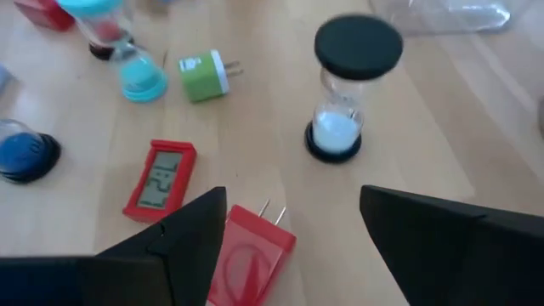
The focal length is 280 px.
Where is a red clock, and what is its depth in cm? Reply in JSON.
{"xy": [160, 180], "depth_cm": 20.7}
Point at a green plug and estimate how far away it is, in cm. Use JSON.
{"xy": [202, 76], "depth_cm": 23.5}
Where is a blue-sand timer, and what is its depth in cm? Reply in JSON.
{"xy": [25, 153], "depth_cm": 21.4}
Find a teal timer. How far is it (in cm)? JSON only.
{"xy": [127, 51], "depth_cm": 23.8}
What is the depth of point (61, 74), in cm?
28.8
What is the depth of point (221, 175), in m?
0.220
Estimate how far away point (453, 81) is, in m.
0.260
